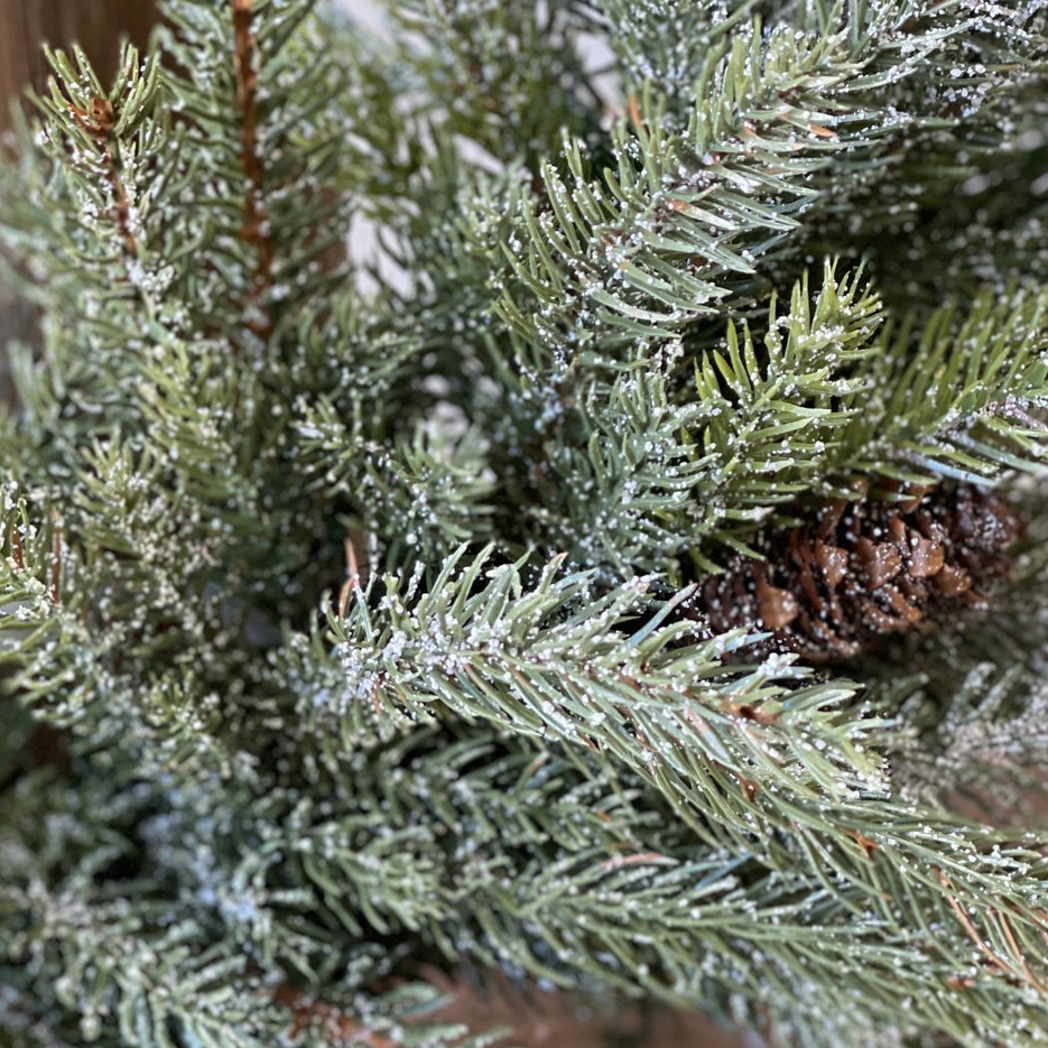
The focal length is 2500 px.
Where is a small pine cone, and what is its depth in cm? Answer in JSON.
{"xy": [863, 573], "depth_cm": 32.2}
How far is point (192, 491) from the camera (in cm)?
34.3
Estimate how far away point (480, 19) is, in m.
0.345
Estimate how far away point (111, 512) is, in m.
0.327
